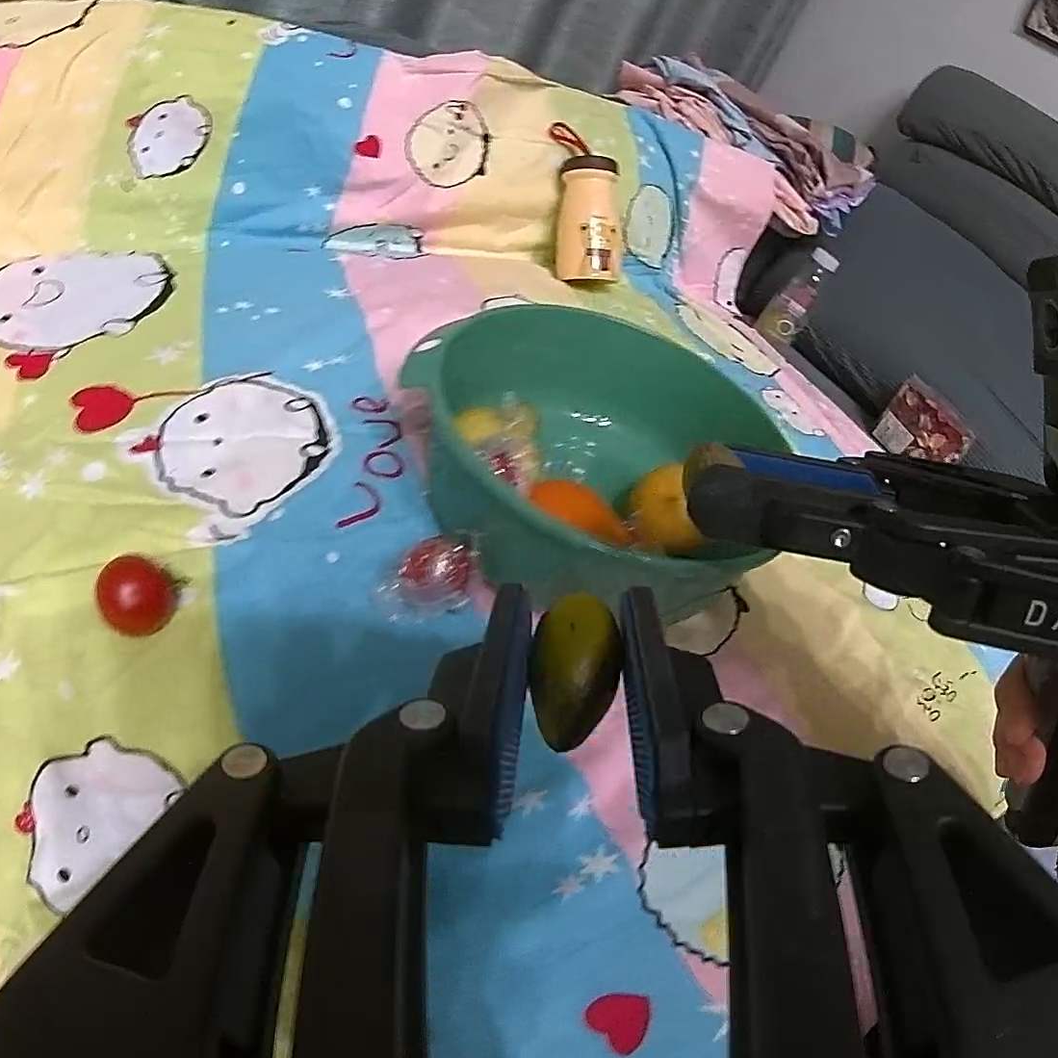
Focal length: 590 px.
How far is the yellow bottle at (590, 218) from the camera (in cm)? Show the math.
Actual size ≈ 6.4 cm
Edges: (557, 218), (618, 218)
Size in pixels = 618 − 557 = 61 px
Distance from the camera = focal length × actual size ÷ size in pixels = 590 × 6.4 ÷ 61 = 61.9 cm
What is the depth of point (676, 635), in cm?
29.2
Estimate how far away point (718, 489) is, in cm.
14.3
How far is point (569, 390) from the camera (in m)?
0.393
